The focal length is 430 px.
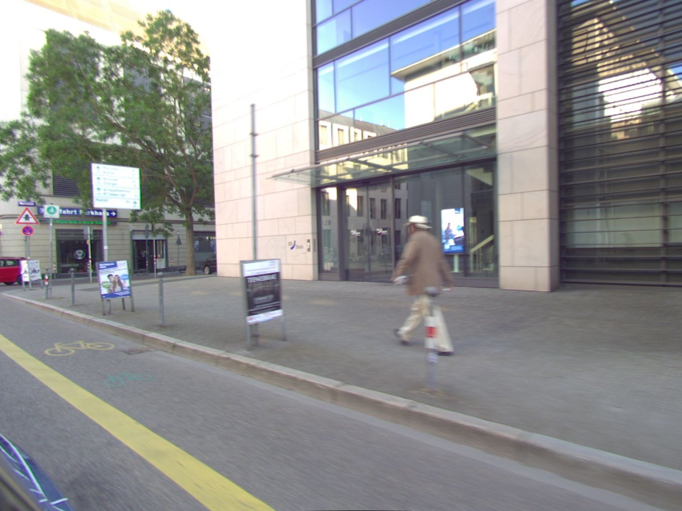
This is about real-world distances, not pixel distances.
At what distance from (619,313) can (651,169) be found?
13.2ft

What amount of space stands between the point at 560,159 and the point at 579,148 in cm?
47

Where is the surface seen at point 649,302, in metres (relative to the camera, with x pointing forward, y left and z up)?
(7.97, -5.98, -0.89)

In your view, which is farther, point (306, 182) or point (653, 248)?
point (306, 182)

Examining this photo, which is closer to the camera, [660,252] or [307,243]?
[660,252]

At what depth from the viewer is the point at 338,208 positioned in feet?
53.9

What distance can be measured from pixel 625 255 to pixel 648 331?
14.5 ft

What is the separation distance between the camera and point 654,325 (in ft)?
20.2

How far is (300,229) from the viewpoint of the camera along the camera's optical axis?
16.0m

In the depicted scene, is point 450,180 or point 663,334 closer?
point 663,334

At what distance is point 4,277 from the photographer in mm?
23795

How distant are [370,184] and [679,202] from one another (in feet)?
26.9

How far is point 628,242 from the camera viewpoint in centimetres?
978

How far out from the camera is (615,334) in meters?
5.78

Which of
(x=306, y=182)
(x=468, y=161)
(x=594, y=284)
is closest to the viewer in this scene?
(x=594, y=284)

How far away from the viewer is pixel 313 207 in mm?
15532

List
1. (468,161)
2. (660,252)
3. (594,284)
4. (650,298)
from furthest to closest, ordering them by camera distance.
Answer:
(468,161) → (594,284) → (660,252) → (650,298)

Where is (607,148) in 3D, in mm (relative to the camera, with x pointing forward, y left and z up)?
(9752, -6296, 2465)

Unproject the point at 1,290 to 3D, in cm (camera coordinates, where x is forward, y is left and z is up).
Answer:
(2168, 1661, -167)

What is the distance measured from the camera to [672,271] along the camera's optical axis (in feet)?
29.3

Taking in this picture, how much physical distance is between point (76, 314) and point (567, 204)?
42.3 feet

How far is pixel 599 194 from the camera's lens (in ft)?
32.2

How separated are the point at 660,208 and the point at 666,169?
32.4 inches
